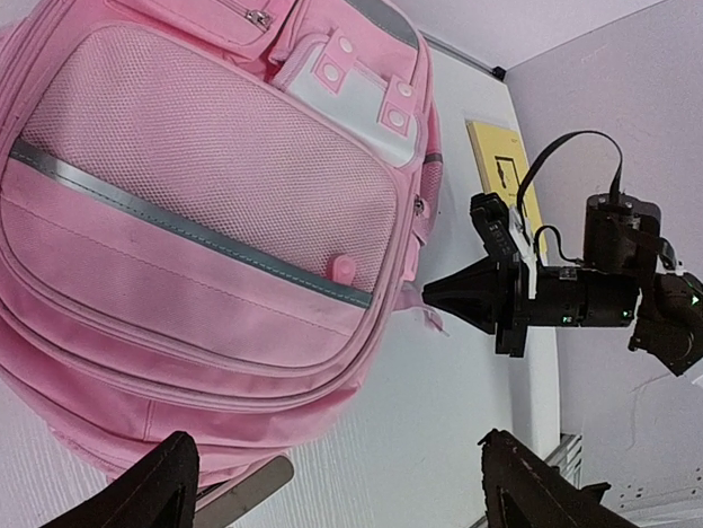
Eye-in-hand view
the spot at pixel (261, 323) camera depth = 20.0 cm
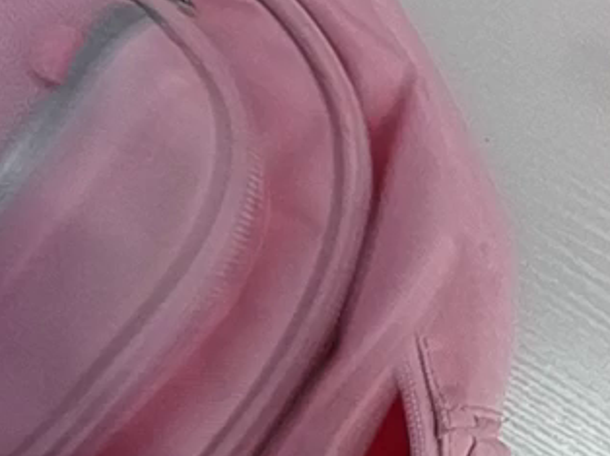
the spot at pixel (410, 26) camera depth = 25.3 cm
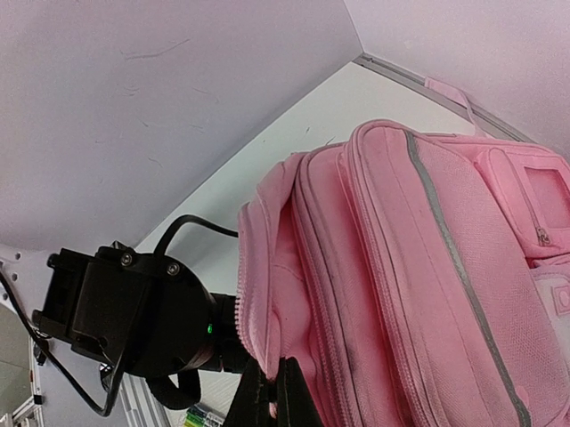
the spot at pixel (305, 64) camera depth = 61.5 cm
